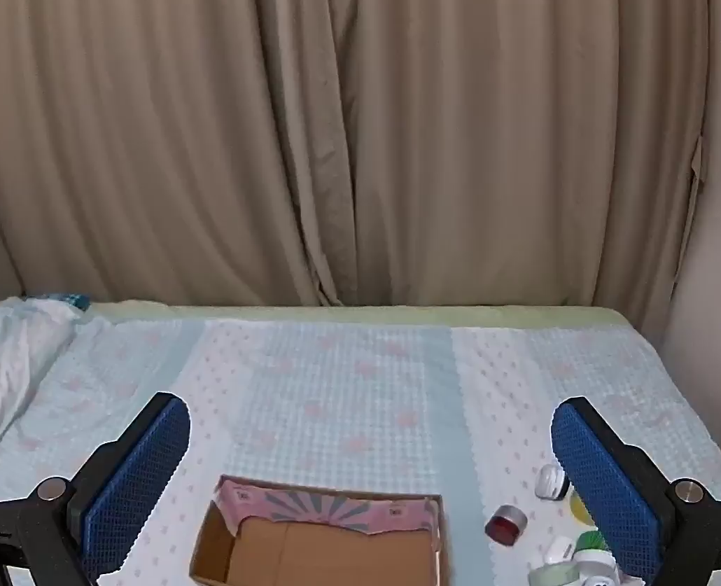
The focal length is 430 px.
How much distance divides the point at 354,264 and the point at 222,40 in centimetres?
65.4

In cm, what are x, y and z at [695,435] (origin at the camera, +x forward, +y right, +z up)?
(62.8, 65.5, -28.8)

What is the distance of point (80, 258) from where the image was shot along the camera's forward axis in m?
1.113

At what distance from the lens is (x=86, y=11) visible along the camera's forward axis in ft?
2.511

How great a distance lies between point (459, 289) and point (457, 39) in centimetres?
59.4

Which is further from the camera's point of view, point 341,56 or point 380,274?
point 380,274

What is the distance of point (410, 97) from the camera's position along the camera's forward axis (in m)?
0.876

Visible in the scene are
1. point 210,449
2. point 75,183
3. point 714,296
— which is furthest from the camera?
point 75,183

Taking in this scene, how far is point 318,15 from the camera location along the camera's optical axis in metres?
0.773

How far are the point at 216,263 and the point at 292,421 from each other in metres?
0.502

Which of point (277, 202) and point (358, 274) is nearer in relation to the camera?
point (277, 202)

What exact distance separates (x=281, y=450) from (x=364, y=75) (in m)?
0.774

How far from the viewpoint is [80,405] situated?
78.8cm

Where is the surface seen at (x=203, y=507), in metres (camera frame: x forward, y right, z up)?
(0.609, -0.257, -0.351)

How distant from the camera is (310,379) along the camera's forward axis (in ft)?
2.865

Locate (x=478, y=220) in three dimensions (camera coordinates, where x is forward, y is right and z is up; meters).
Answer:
(0.977, 0.276, 0.169)

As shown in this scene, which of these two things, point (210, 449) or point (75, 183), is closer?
point (210, 449)

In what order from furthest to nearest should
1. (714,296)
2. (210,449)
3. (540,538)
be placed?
1. (714,296)
2. (210,449)
3. (540,538)

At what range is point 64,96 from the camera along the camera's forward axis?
0.880 meters

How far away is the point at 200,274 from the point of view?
1.115 metres

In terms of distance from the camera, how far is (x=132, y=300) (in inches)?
45.39

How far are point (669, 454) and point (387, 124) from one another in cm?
89.8

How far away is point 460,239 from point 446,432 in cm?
46.3
